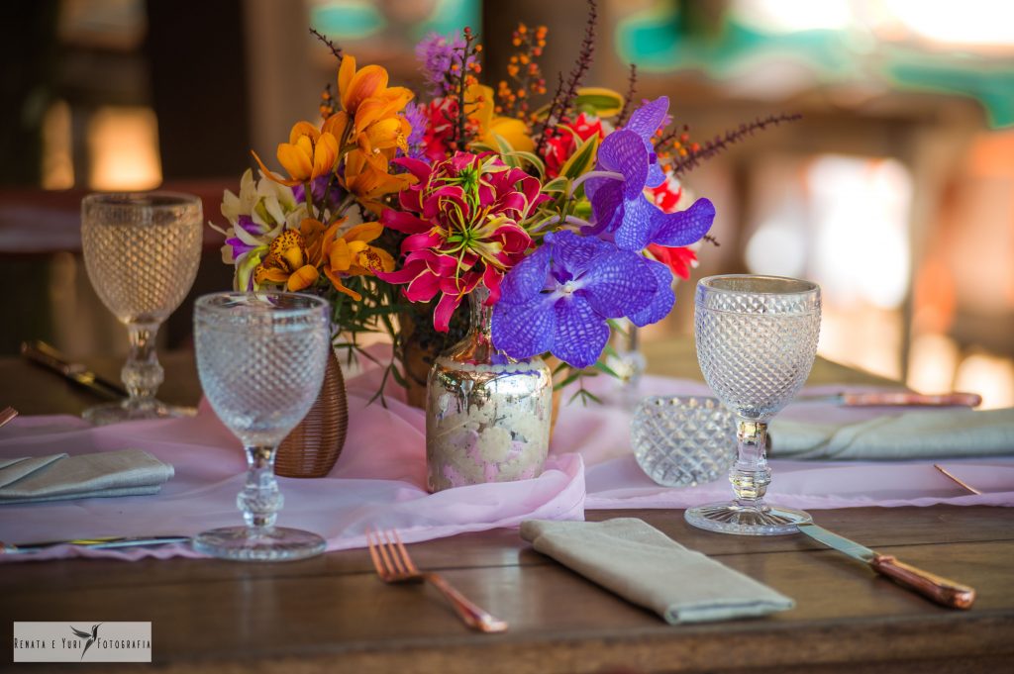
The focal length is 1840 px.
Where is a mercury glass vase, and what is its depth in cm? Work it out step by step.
Position in the image: (484, 411)
Endpoints: (482, 481), (487, 291)
Size in the image = √((487 − 482)² + (481 − 291)²) = 190 px
Actual size ≈ 12.1 cm
Depth = focal length × actual size ÷ size in the image = 1840 × 12.1 ÷ 190 = 117.2 cm
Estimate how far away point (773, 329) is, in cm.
114.0
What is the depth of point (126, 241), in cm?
135.6
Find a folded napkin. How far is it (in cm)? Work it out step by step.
Position in the image: (653, 571)
Endpoints: (521, 524), (791, 607)
Size in the image = √((791 − 521)² + (607 − 524)²) = 282 px
Actual size ≈ 16.0 cm
Depth = focal length × actual size ÷ size in the image = 1840 × 16.0 ÷ 282 = 104.4 cm
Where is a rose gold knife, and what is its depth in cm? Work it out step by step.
Position in the image: (895, 399)
Endpoints: (796, 397), (980, 399)
Size in the image = √((980 − 796)² + (399 − 397)²) = 184 px
Actual size ≈ 15.1 cm
Depth = focal length × actual size ÷ size in the image = 1840 × 15.1 ÷ 184 = 151.0 cm
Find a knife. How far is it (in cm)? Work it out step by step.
Position in the image: (897, 570)
Endpoints: (798, 525), (970, 602)
Size in the image = √((970 − 798)² + (602 − 525)²) = 188 px
Actual size ≈ 10.9 cm
Depth = focal length × actual size ÷ size in the image = 1840 × 10.9 ÷ 188 = 106.7 cm
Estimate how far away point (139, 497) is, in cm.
118.0
